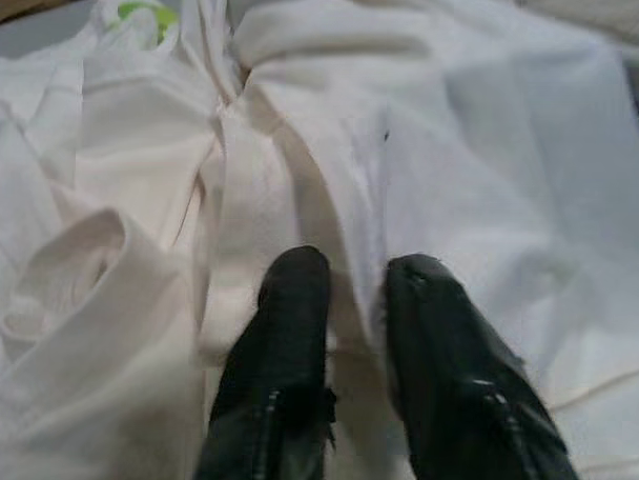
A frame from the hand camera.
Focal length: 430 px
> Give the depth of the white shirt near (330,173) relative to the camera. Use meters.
0.099m
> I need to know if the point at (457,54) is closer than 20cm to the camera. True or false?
True
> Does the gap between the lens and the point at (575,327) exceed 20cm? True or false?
False
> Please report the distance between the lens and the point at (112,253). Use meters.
0.108m
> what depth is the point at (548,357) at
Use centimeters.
11.0cm
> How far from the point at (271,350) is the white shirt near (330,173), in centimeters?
4.8cm
